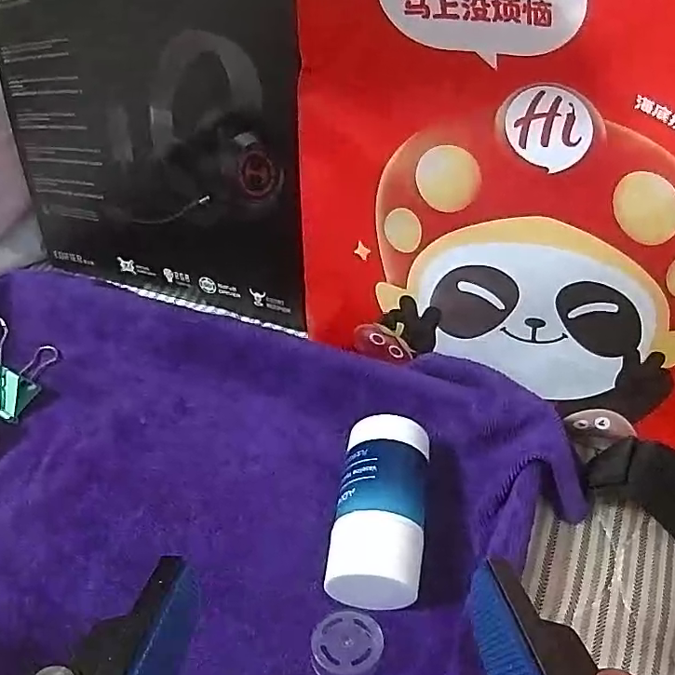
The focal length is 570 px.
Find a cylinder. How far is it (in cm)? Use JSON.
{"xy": [371, 569], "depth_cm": 19.9}
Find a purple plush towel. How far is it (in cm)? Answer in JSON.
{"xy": [191, 434], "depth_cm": 27.7}
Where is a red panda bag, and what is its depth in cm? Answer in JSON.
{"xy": [600, 89], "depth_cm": 16.0}
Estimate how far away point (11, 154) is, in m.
0.311
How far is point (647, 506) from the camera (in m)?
0.244
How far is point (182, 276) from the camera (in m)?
0.334
